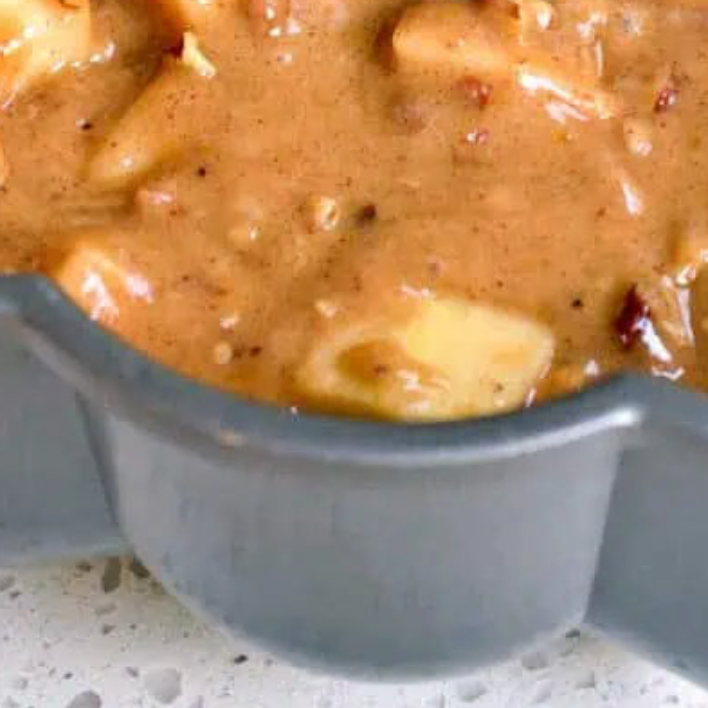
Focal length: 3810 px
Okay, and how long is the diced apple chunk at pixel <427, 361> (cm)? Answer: 3.0
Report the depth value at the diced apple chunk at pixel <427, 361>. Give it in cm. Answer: 45.1
